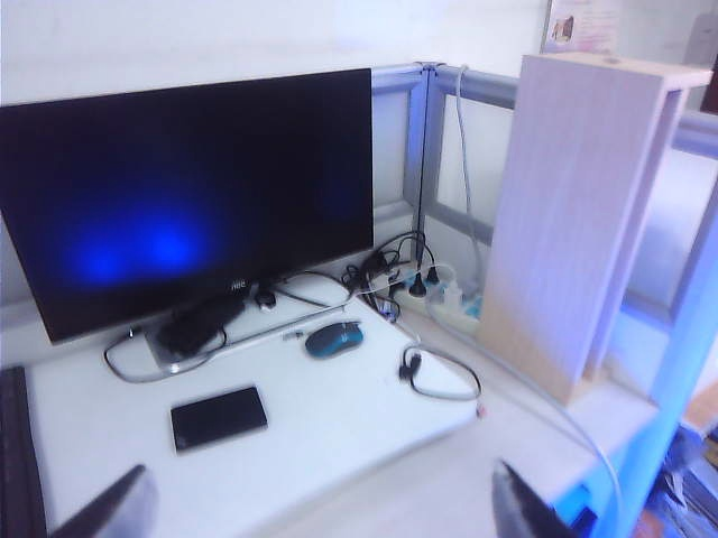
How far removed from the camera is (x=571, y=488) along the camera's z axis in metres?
0.693

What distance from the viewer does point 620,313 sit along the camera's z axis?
0.818 meters

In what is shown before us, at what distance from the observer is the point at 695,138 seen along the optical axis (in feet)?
2.146

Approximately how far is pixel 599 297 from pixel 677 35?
126.3cm

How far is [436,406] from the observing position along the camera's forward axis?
732 millimetres

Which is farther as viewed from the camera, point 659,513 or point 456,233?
point 659,513

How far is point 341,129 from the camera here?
822 millimetres

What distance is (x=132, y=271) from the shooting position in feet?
2.410

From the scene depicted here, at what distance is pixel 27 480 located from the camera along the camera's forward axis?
1.934 ft

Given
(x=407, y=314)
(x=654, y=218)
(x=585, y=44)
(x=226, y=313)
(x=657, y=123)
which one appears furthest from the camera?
(x=585, y=44)

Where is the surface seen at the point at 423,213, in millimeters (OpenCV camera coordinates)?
(125, -129, 1152)

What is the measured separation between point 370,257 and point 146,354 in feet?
1.622

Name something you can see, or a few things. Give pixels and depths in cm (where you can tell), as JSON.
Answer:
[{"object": "power strip", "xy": [442, 303], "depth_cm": 100.2}, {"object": "data cable", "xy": [411, 368]}]

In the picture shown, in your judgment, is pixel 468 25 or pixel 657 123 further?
pixel 468 25

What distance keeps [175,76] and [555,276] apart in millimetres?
654

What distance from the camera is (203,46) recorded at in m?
0.796

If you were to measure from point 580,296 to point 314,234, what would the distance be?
43.6 cm

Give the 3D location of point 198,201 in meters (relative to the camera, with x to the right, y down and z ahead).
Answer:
(-0.248, -0.101, 0.742)
